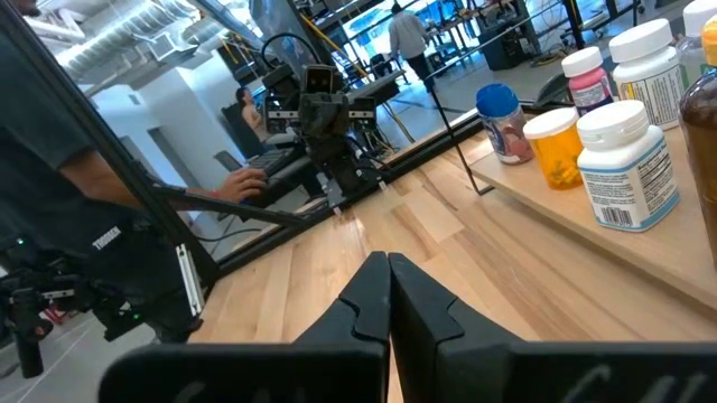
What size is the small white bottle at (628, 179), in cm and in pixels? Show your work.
Real size ≈ 9.0 cm
Endpoints: (608, 106), (643, 229)
Size in pixels = √((643 − 608)² + (229 − 106)²) = 128 px
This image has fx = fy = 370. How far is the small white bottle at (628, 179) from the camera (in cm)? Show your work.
Depth = focal length × real size ÷ size in pixels = 370 × 9.0 ÷ 128 = 26.0 cm
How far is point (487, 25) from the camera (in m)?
4.342
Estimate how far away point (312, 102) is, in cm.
54.0
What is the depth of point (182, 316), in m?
0.731
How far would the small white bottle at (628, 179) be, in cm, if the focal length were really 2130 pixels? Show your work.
Depth = focal length × real size ÷ size in pixels = 2130 × 9.0 ÷ 128 = 149.8 cm
